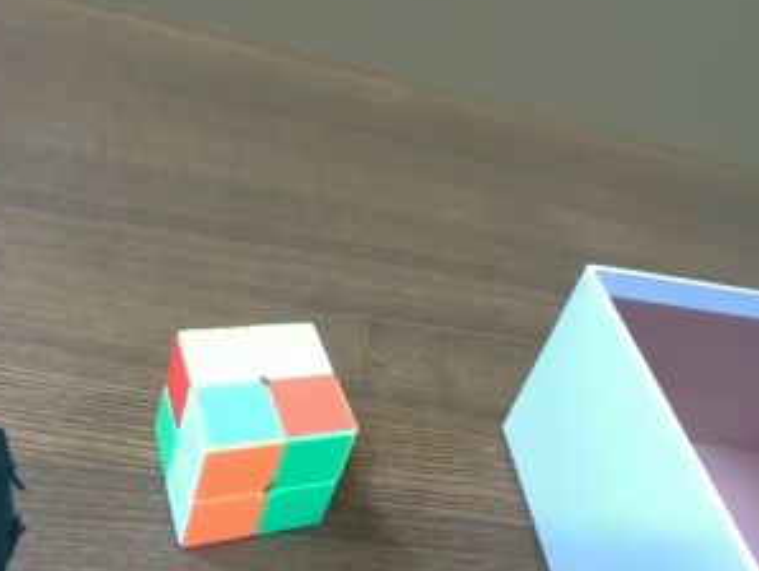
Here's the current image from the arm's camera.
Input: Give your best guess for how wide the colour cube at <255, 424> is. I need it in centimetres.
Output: 6.6
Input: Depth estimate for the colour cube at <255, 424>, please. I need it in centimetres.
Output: 25.2
